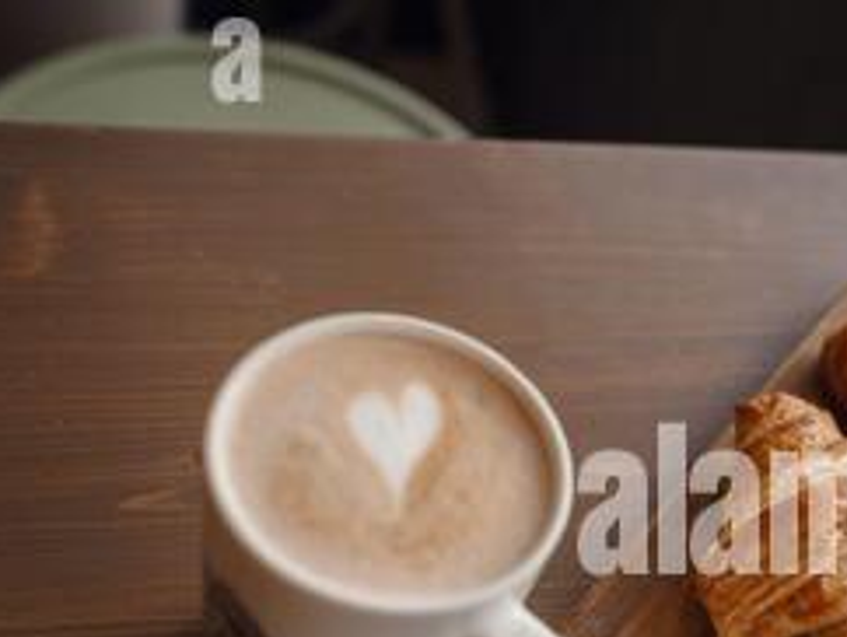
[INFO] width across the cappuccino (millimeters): 75
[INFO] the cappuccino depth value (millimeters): 555
